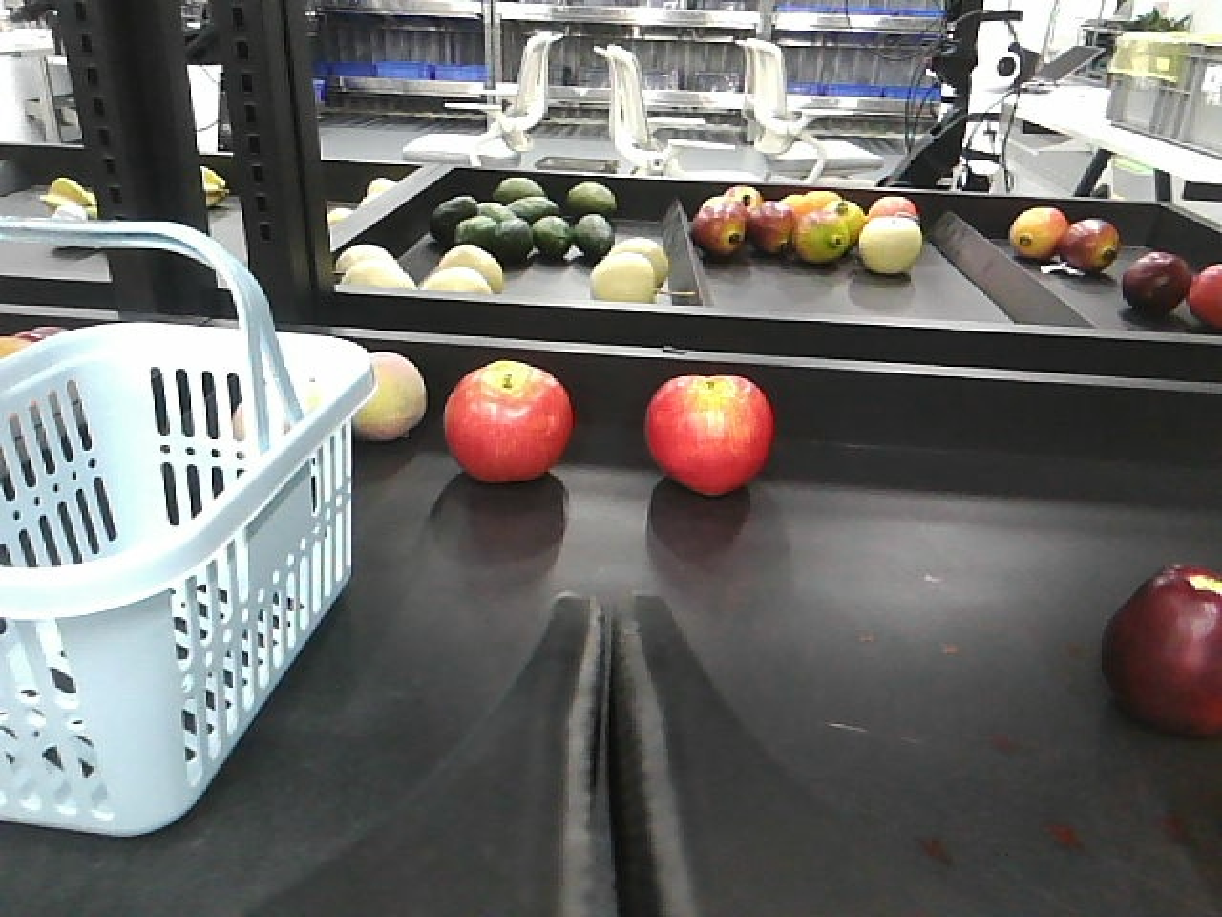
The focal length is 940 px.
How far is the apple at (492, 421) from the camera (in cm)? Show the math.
Actual size: about 9.8 cm
Edges: (443, 421), (573, 421)
Apparent size = 573 - 443 = 130 px
Distance = focal length * actual size / apparent size = 940 * 9.8 / 130 = 70.9 cm
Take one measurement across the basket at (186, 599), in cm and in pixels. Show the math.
Actual size: about 25.3 cm
Edges: (186, 228), (186, 810)
Apparent size = 810 - 228 = 582 px
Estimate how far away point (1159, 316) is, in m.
1.176
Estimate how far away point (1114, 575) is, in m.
0.646
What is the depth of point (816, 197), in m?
1.447
